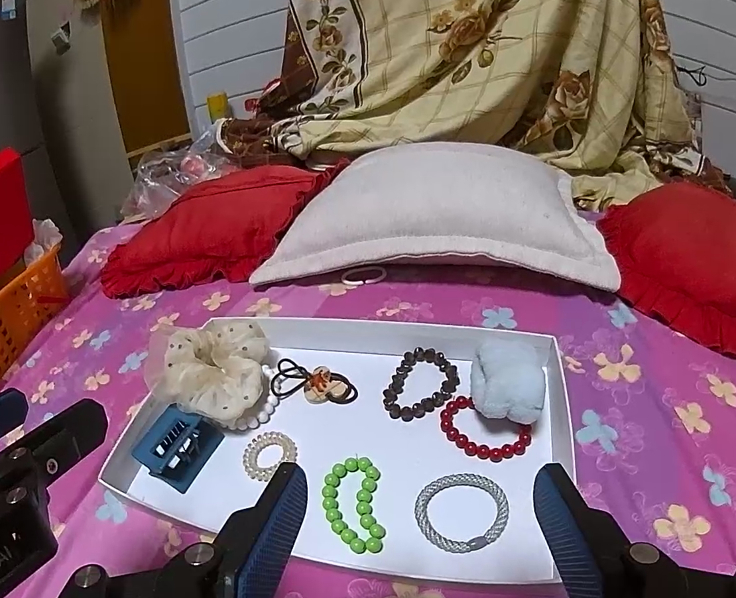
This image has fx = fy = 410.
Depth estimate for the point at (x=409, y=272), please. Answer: about 19.4 in
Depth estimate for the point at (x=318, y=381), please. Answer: about 13.4 in
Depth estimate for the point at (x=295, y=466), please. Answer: about 4.3 in
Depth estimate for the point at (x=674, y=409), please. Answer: about 10.2 in
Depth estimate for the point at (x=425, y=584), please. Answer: about 7.7 in
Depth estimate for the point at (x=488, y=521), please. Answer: about 8.7 in
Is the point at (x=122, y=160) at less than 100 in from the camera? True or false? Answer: true
